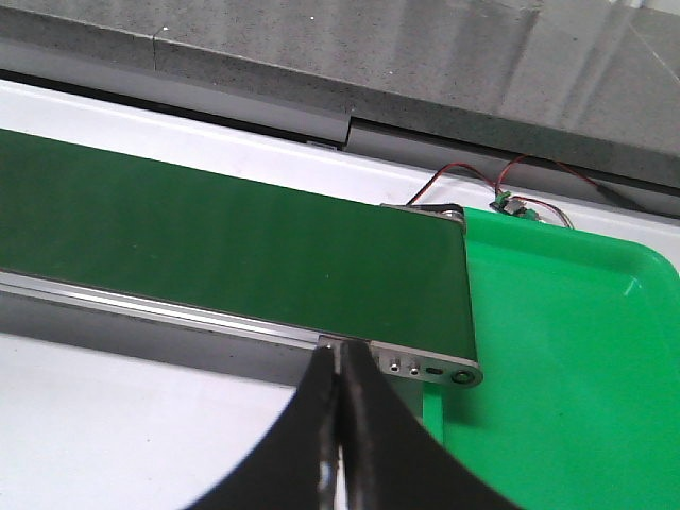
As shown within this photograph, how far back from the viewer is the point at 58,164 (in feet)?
1.387

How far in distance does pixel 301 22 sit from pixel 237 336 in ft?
1.536

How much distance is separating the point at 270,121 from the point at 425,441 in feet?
1.915

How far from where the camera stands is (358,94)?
1.881 ft

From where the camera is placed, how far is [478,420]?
0.392 meters

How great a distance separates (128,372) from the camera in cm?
37.8

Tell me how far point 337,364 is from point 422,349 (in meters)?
0.261

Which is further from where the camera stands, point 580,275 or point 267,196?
point 580,275

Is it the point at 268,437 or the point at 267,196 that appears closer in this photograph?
the point at 268,437

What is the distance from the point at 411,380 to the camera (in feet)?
1.276

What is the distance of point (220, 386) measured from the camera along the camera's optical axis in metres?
0.383

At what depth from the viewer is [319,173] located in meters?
0.595

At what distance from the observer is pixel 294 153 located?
0.617 metres

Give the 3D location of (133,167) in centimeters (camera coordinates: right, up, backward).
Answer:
(-16.8, 6.2, -43.5)

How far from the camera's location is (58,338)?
1.259 ft

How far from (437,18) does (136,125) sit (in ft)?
1.501

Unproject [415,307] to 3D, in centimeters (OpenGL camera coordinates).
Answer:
(5.7, -4.7, -37.7)

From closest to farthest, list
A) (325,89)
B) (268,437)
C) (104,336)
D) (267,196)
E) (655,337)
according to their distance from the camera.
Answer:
(268,437) < (104,336) < (267,196) < (655,337) < (325,89)

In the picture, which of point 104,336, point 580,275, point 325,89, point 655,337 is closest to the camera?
point 104,336

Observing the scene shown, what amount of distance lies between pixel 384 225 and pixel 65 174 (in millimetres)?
257

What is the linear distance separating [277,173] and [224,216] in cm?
18.0

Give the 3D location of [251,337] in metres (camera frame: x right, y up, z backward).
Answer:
(-0.057, -0.064, -0.352)

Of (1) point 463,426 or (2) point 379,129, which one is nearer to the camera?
(1) point 463,426
